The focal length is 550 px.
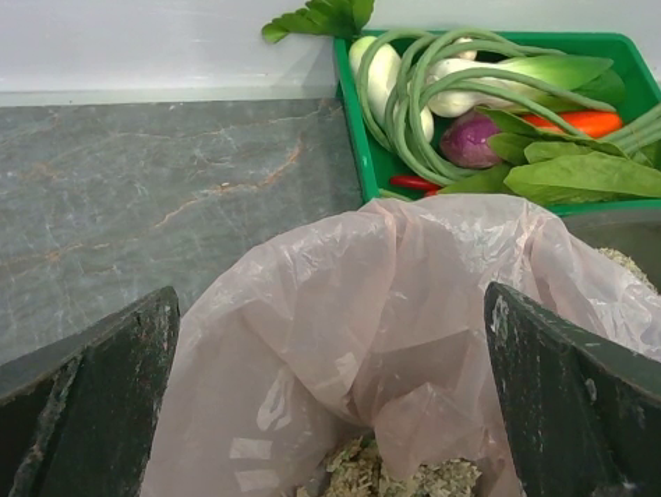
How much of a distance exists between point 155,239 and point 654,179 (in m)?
0.50

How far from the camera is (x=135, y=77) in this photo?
58.4cm

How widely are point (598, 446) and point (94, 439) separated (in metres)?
0.09

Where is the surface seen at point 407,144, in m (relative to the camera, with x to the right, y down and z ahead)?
(0.075, -0.101, 0.528)

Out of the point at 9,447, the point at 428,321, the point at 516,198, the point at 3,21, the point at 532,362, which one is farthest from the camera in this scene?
the point at 3,21

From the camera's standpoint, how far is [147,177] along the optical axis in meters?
0.54

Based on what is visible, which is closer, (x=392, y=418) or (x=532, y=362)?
(x=532, y=362)

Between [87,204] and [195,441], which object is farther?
[87,204]

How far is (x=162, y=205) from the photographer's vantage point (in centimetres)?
52.6

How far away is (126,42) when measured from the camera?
0.55m

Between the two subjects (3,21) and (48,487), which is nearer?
(48,487)

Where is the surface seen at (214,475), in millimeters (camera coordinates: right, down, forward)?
(-54, 104, 255)

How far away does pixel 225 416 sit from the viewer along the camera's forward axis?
25.3cm

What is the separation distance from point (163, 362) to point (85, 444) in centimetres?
4.3

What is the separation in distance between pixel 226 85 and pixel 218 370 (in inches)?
17.72

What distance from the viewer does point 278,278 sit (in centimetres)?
21.5

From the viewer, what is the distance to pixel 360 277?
0.24 metres

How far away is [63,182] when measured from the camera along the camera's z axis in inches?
20.64

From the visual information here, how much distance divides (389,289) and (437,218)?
4.3 centimetres

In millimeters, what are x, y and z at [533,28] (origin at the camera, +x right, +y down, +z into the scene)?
(235, -254, 618)

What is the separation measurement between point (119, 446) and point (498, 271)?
0.558 ft

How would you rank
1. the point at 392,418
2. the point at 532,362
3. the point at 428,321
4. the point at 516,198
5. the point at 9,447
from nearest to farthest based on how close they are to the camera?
the point at 9,447
the point at 532,362
the point at 516,198
the point at 428,321
the point at 392,418

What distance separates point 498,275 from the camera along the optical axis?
23.4 centimetres
